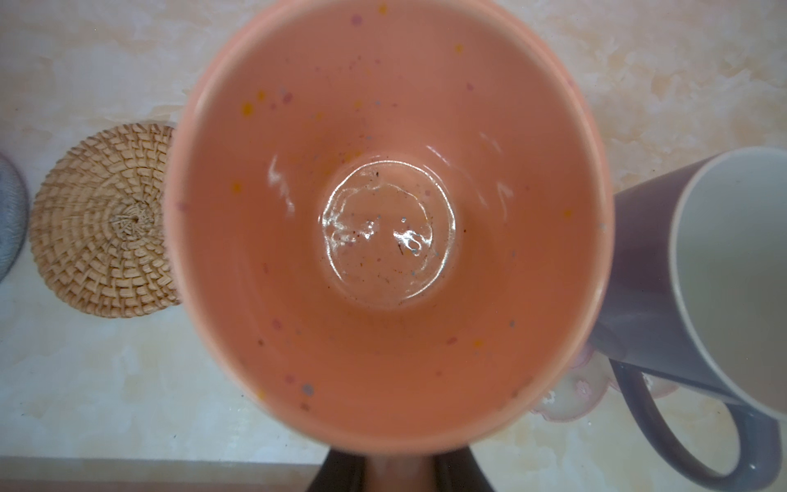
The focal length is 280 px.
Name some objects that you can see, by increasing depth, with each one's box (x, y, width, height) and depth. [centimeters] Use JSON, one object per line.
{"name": "round woven coaster", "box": [30, 124, 149, 194], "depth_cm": 15.8}
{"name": "pink flower-shaped coaster", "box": [532, 344, 146, 78], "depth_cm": 17.3}

